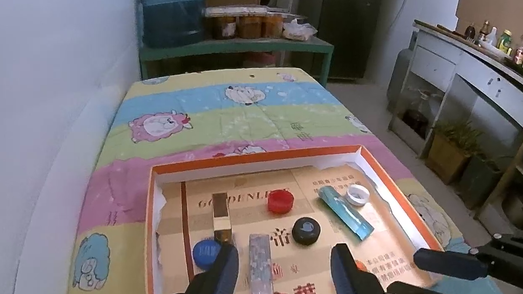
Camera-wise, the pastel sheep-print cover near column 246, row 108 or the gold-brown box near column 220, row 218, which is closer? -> the gold-brown box
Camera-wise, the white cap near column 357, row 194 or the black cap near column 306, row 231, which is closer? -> the black cap
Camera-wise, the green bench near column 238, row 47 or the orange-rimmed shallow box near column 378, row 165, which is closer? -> the orange-rimmed shallow box
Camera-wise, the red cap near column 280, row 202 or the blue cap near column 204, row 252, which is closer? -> the blue cap
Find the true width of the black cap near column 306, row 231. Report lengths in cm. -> ~3 cm
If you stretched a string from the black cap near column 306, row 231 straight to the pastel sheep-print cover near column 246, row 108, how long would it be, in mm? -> ~310 mm
